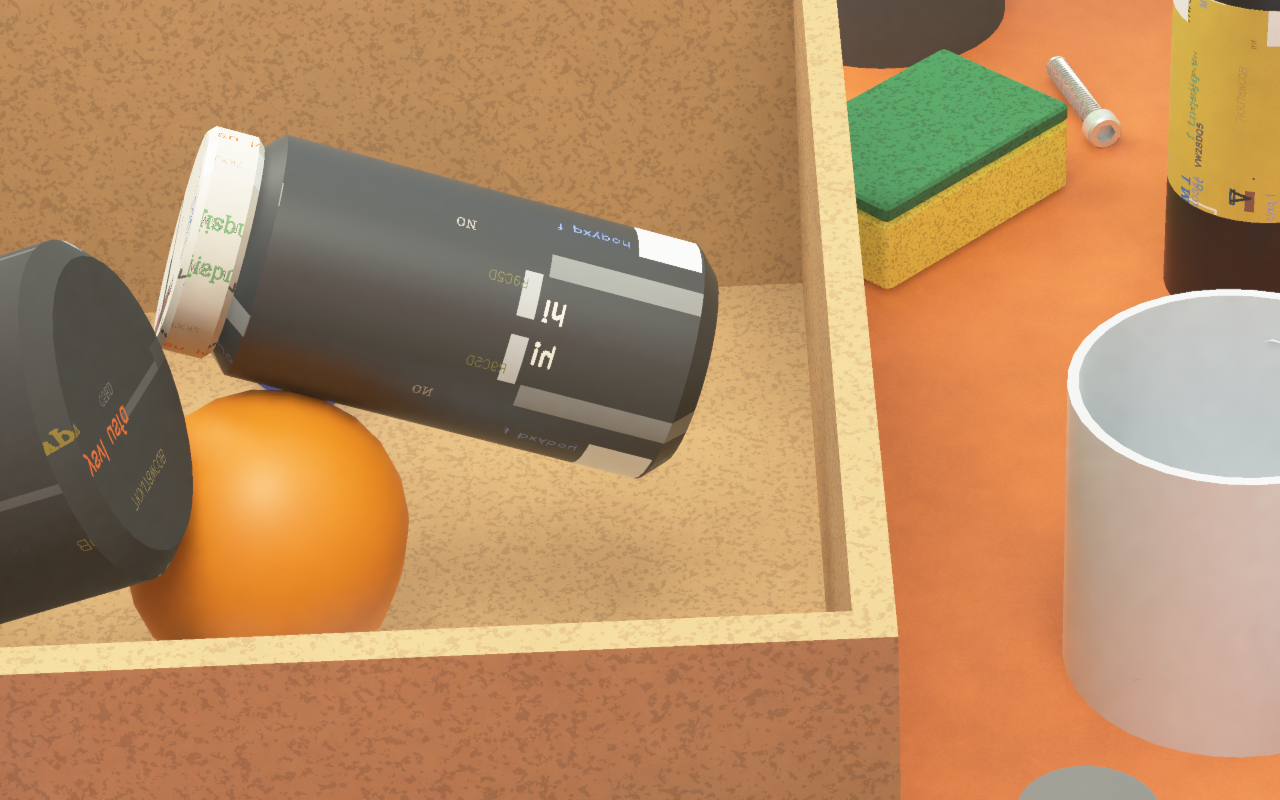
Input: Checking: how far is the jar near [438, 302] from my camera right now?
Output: 93.0 centimeters
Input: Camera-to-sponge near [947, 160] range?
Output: 117.7 centimeters
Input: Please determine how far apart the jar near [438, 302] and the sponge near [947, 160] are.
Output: 29.5 centimeters
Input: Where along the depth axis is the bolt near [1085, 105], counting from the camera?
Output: 124.7 centimeters
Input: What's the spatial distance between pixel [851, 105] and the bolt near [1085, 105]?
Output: 9.2 centimeters
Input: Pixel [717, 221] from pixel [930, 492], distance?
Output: 13.1 centimeters
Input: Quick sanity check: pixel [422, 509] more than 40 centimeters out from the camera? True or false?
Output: True
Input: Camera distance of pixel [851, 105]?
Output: 120.9 centimeters
